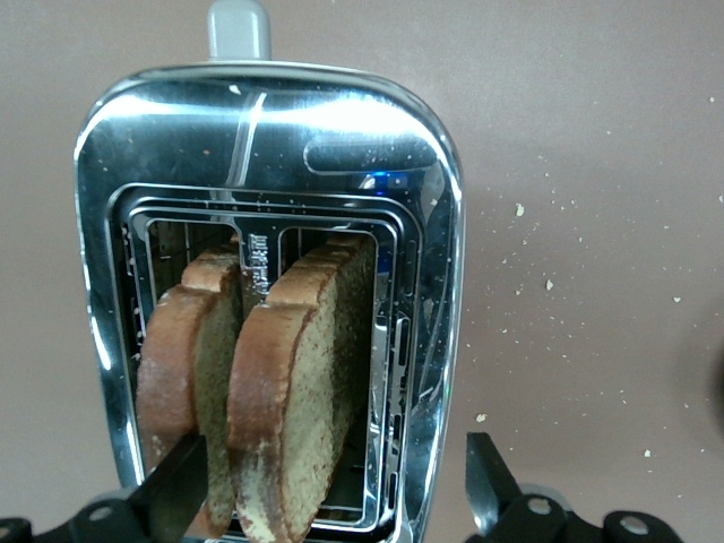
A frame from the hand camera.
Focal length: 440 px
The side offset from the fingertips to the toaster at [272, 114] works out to 0.8 in left.
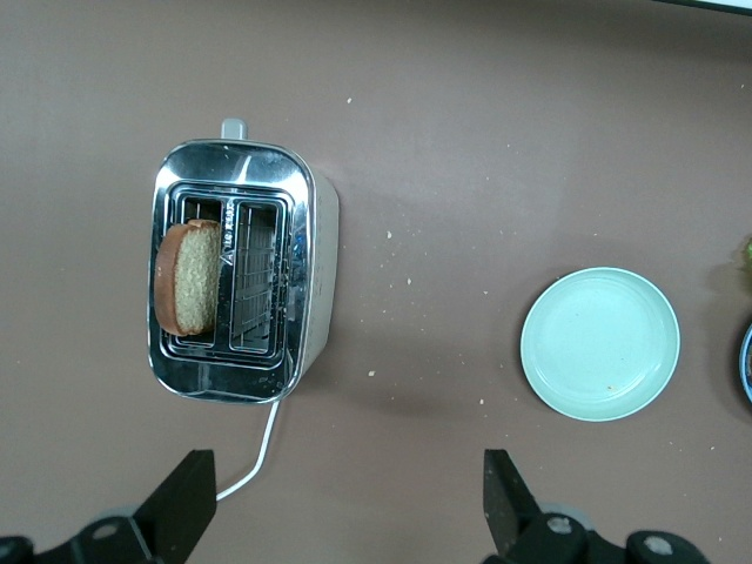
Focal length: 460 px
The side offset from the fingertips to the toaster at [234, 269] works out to 4.9 in left.
